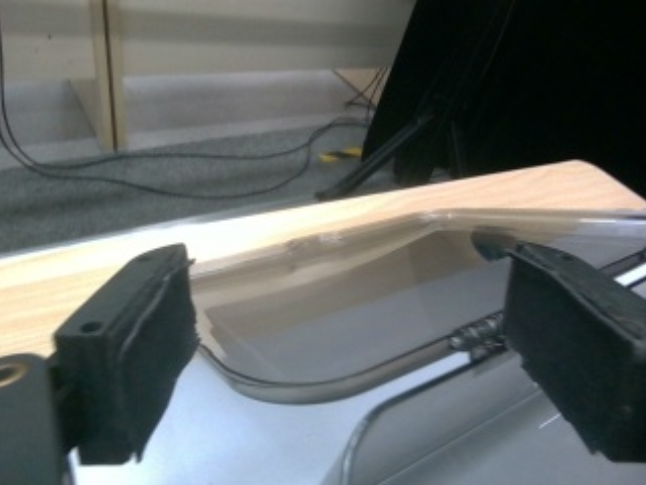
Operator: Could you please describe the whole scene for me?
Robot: Two dark gripper fingers reach in from the left and right over a see-through, curved-edged object that looks like a lid, resting on or near a shiny grey surface. Beneath and behind it is a light wood-grained tabletop. In the background there are pale panels, a grey floor with black cables, and a large black shape at the upper right.
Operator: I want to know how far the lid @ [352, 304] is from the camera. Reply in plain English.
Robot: The camera is 247 mm from the lid @ [352, 304].
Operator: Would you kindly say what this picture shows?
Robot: It shows a gripper's two dark fingers on either side of a transparent, lid-like object at a light wooden table.
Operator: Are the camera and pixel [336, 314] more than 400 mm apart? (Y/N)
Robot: N.
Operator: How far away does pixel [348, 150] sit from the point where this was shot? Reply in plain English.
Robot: It's roughly 1656 mm from the lens.
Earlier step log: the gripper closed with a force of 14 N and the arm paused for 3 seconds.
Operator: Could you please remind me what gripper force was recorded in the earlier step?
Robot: The recorded gripper force was 14 N.
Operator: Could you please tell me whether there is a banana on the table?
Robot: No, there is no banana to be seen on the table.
